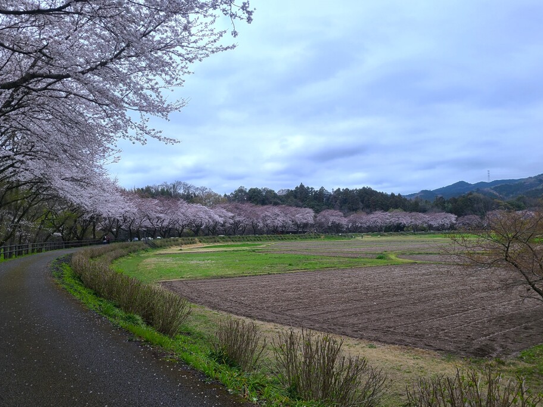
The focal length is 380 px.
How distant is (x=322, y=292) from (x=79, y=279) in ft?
32.6

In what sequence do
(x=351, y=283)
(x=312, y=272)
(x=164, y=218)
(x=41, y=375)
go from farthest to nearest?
(x=164, y=218)
(x=312, y=272)
(x=351, y=283)
(x=41, y=375)

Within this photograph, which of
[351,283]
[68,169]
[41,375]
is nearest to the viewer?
[41,375]

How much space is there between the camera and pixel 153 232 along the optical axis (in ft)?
253

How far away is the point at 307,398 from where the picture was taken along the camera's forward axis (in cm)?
432

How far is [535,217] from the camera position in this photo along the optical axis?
9303mm

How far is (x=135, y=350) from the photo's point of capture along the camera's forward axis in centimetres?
583

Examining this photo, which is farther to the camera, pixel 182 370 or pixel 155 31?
pixel 155 31

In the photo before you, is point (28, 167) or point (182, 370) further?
point (28, 167)

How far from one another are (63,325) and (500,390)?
321 inches

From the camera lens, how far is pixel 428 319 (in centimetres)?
1185

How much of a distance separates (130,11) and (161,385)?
22.1 ft

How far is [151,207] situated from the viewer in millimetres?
63794

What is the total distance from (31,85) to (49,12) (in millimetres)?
3936

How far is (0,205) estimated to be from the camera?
79.5 feet

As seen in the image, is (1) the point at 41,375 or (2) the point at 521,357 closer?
(1) the point at 41,375

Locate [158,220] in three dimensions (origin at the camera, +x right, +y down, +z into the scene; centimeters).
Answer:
(-2102, 323, 6973)

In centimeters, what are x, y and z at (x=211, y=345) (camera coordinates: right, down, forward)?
(-110, 263, 695)

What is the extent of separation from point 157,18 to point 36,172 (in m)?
12.6

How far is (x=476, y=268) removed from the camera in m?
10.1

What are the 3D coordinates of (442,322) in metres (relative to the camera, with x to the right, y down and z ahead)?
(5.16, 3.60, 11.35)

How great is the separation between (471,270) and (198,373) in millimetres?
8895

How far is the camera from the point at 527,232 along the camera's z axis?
8.94 metres
